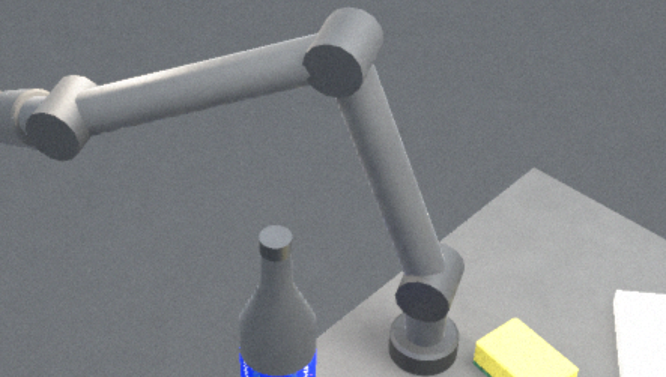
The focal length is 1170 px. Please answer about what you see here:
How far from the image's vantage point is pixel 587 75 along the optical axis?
9.584ft

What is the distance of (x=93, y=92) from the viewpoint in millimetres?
1130

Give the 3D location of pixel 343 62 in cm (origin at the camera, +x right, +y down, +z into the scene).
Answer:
(0.9, -11.5, 107.2)

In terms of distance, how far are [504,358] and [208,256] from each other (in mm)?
1228

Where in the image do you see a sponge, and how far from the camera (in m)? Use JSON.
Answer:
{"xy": [523, 359], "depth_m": 1.286}

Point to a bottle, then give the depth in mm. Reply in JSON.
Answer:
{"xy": [277, 359], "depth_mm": 1102}

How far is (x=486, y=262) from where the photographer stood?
57.14 inches

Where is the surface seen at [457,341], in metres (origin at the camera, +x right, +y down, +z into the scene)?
(0.139, 0.172, 1.312)

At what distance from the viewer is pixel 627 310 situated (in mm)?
1366

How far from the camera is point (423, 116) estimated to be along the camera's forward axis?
9.162 feet

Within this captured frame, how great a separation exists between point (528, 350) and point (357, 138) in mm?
336

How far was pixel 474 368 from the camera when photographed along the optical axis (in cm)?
132.4

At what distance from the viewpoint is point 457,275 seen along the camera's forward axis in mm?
1255

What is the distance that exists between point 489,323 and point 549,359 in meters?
0.107

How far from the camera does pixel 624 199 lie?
2.587 meters
